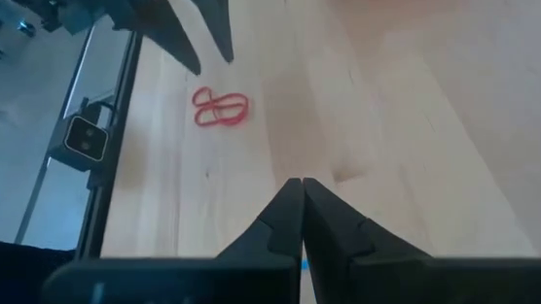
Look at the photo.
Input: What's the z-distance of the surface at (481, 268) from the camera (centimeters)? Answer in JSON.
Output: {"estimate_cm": 4}
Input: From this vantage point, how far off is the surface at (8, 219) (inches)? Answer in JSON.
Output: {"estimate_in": 79}
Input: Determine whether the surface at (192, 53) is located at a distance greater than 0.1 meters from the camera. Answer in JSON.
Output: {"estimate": true}
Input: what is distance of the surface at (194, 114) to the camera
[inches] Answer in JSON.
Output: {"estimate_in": 13}
